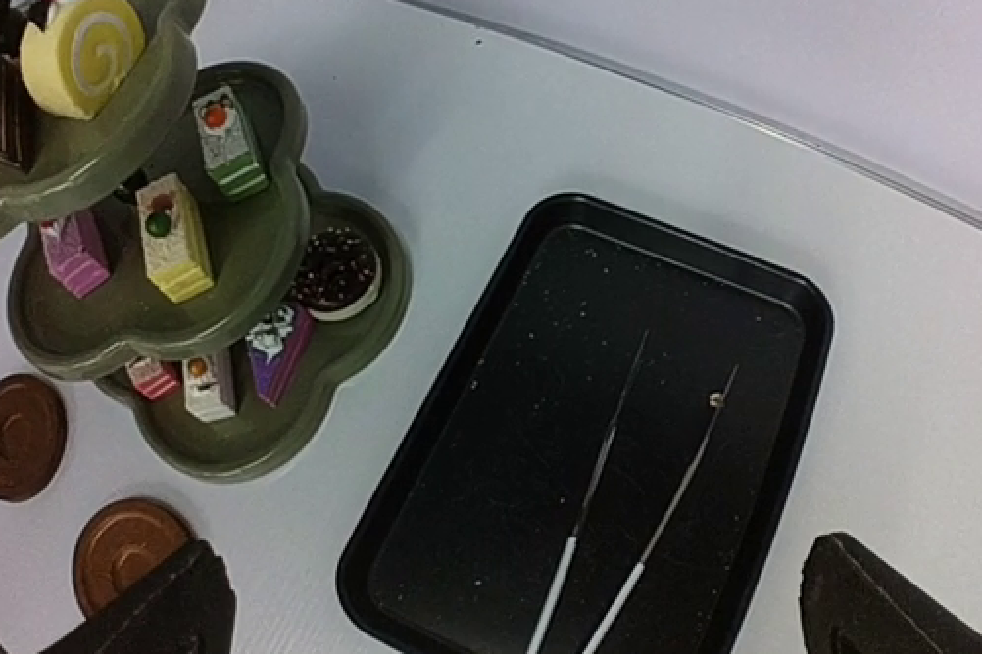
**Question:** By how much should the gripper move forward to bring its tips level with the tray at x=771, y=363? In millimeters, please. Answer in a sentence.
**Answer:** The forward distance from the fingertips along the tool axis to the tray at x=771, y=363 is 309 mm.

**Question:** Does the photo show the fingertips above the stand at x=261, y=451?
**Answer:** No.

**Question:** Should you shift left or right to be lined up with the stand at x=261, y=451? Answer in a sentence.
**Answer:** With the gripper as reference, the stand at x=261, y=451 sits to the left.

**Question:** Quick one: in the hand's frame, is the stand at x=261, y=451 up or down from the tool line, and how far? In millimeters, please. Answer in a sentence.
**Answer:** For the arm to point straight at the stand at x=261, y=451, its up/down shift in the gripper's own frame is 225 mm down.

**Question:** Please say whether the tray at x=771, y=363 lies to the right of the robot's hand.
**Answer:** yes

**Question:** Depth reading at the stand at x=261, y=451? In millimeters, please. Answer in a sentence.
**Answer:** In this image, the depth of the stand at x=261, y=451 is roughly 423 mm.

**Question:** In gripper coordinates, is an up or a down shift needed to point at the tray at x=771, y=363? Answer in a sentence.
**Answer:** In the gripper's frame, pointing straight at the tray at x=771, y=363 requires the gripper to move down.

